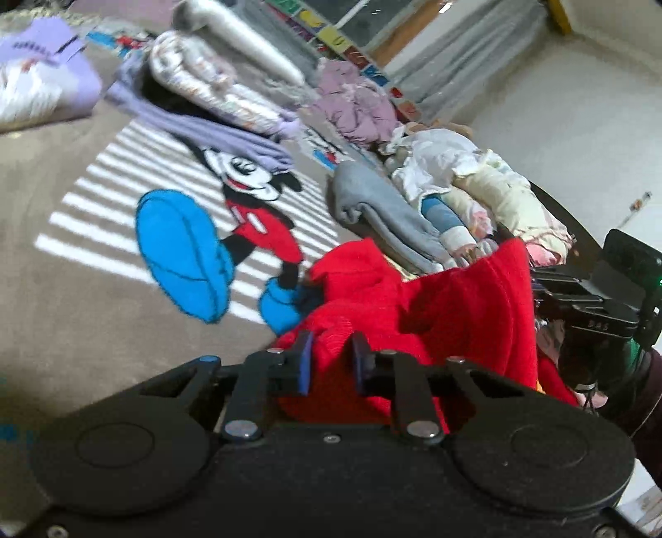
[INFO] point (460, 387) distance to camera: 7 cm
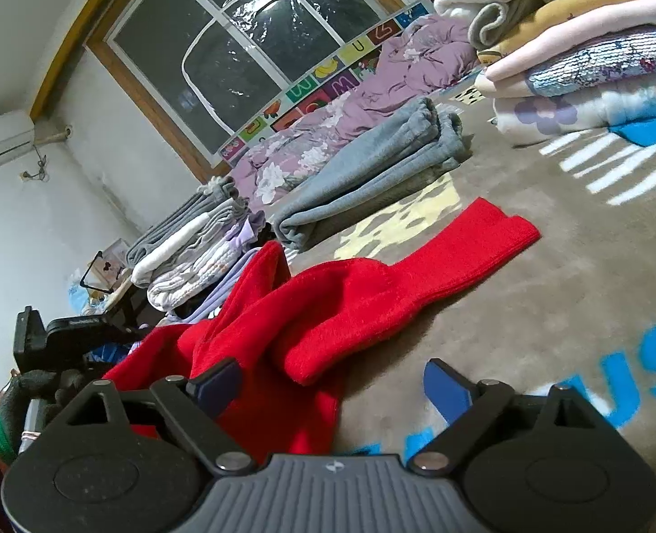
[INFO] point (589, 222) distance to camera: 13 cm
